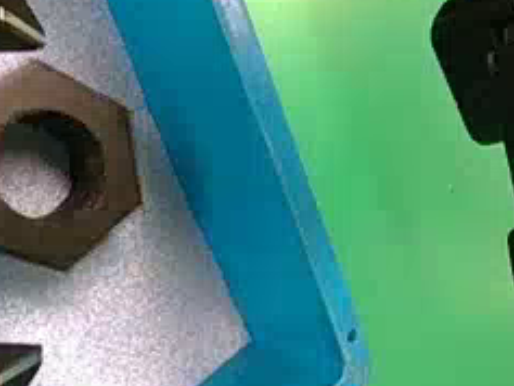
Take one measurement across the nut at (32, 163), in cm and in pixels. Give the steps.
Physical size ≈ 9.4 cm
Edge pixels: (19, 70), (47, 266)
Size in pixels = √((47 - 19)² + (266 - 70)²) = 198 px
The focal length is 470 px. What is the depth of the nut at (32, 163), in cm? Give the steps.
Distance = focal length × physical size / size in pixels = 470 × 9.4 / 198 = 22.3 cm
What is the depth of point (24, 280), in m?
0.243
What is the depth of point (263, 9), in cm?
37.0
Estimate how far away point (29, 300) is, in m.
0.244
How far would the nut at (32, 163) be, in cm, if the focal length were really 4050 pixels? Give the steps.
Distance = focal length × physical size / size in pixels = 4050 × 9.4 / 198 = 192.3 cm
